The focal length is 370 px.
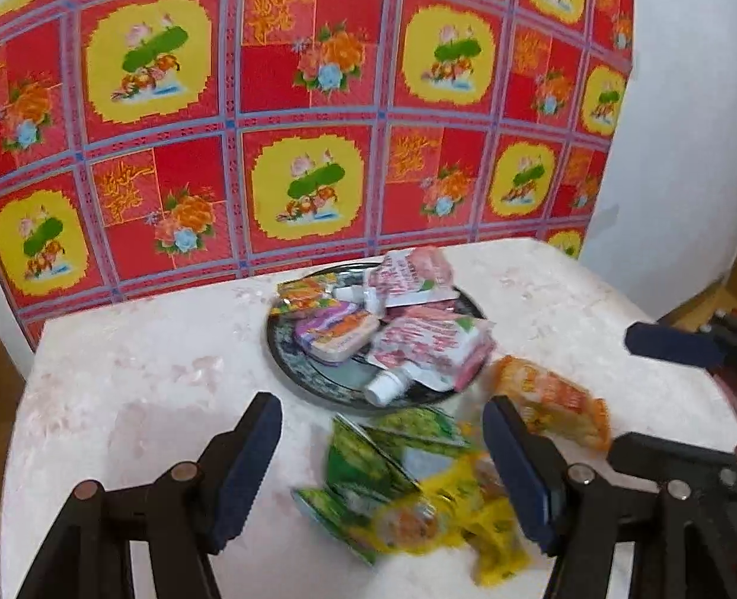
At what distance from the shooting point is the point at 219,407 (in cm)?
22.7

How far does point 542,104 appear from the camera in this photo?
384 millimetres

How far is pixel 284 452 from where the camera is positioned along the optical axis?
0.20 meters

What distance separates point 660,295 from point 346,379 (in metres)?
1.27

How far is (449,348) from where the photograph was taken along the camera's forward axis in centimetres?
22.3

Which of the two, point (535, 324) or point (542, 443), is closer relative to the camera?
point (542, 443)

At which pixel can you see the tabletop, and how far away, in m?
[158,375], 0.243 m

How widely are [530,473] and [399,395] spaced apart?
0.486 feet

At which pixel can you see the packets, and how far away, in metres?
(413,493), 0.164 metres

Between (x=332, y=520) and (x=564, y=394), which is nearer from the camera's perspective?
(x=332, y=520)

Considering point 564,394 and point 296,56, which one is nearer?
point 564,394

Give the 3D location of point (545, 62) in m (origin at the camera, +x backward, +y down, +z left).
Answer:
(-0.346, -0.302, -0.220)

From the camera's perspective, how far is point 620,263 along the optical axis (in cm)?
70.9

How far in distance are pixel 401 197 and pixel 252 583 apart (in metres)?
0.38

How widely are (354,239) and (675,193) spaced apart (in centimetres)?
87.2

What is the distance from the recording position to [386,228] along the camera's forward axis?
16.31 inches

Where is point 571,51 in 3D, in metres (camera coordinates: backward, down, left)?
(-0.343, -0.334, -0.267)

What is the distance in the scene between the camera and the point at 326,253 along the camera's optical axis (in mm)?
402

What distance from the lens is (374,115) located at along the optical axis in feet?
1.08
